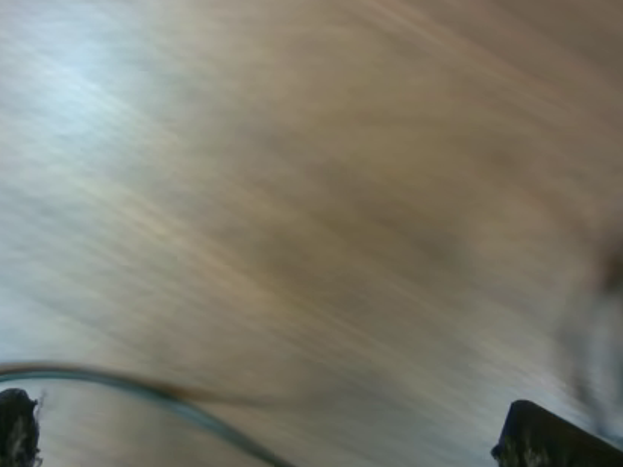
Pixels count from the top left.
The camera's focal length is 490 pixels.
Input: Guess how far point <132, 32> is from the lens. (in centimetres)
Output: ~15.3 cm
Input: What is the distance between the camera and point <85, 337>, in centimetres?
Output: ~15.8 cm
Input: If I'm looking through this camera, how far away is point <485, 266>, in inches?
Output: ~7.3 in
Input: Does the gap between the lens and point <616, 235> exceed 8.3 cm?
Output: Yes
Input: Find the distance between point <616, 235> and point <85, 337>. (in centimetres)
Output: ~19.7 cm
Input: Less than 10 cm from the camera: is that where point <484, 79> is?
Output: No
